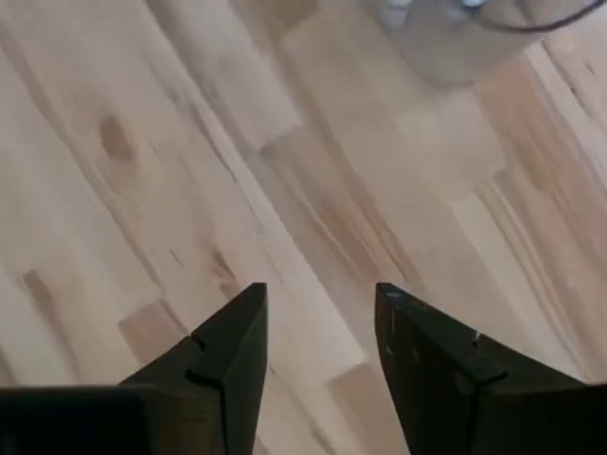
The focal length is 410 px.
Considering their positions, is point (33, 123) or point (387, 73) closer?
point (387, 73)

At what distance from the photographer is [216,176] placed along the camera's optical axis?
0.26 meters

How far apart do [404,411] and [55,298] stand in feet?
0.87

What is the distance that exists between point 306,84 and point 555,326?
202 mm

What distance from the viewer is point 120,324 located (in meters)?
0.27

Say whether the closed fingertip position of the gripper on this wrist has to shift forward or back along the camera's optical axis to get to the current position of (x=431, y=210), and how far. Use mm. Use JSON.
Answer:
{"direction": "forward", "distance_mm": 133}

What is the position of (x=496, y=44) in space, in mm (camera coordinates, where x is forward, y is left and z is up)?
(233, -108, 102)

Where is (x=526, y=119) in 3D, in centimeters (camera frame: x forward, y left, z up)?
(23.4, -12.5, 6.1)

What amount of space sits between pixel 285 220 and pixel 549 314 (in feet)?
0.53

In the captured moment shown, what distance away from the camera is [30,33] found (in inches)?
10.37

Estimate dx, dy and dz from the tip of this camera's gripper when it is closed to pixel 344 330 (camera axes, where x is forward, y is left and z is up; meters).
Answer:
(0.143, -0.019, -0.044)

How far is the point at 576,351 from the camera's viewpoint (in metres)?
0.24

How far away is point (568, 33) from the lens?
229 millimetres

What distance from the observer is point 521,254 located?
239mm

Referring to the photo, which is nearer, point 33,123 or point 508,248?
point 508,248

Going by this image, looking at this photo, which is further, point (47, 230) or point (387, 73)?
point (47, 230)

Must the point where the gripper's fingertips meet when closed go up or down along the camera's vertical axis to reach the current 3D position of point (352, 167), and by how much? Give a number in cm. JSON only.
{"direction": "up", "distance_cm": 5.5}

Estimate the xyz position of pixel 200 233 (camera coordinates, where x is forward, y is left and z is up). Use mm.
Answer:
(258, 66, -4)

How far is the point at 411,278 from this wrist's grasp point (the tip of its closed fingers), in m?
0.15

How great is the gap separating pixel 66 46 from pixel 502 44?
269 millimetres

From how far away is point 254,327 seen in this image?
0.08 meters

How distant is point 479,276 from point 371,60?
0.463 ft

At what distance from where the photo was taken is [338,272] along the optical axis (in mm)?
251

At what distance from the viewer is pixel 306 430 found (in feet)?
0.85

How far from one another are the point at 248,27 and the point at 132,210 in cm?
13.6
